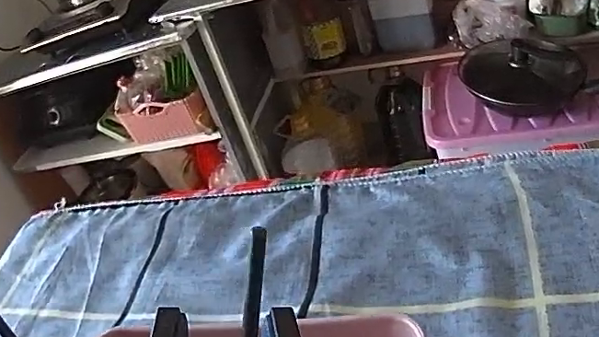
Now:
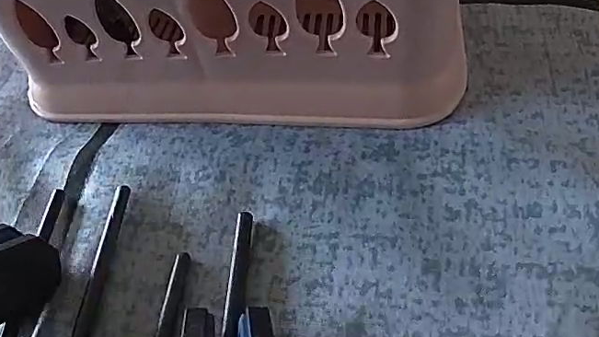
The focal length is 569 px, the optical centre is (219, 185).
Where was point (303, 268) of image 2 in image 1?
out of view
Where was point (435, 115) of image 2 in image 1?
out of view
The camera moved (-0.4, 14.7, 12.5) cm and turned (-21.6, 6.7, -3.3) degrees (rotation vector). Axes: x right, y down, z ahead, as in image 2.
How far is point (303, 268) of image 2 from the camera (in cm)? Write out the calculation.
In image 1: out of view, so can't triangulate
Depth by eye: about 13.5 cm
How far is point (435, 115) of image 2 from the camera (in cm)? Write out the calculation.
In image 1: out of view, so can't triangulate
Depth by eye: about 14.7 cm
